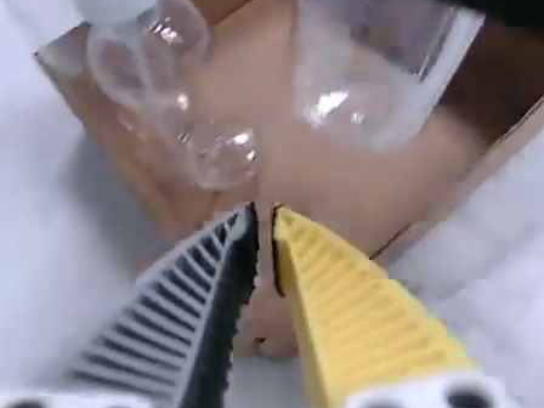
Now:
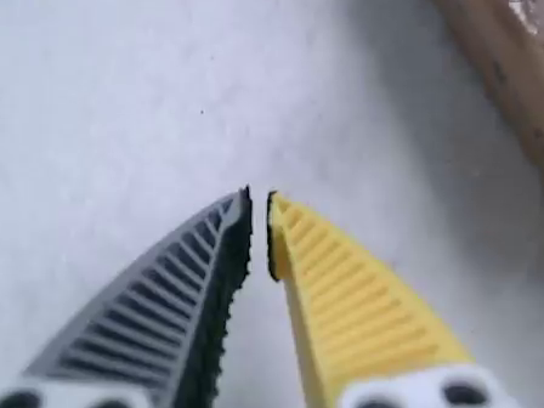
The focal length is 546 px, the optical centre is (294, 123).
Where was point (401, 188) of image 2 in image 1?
hidden
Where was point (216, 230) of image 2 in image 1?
on the gripper
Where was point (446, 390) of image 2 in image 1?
on the gripper
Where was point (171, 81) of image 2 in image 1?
out of view
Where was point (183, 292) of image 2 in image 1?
on the gripper
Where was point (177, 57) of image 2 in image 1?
out of view
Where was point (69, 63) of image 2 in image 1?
out of view
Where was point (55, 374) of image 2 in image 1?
on the gripper
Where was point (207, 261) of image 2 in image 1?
on the gripper
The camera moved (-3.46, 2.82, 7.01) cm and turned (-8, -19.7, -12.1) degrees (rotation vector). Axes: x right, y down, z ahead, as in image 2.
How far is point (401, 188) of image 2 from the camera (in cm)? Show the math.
In image 1: hidden, so can't triangulate
Depth ≈ 16.6 cm
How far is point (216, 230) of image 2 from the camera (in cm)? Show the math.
In image 1: it moves with the camera, so can't triangulate
Depth ≈ 11.8 cm
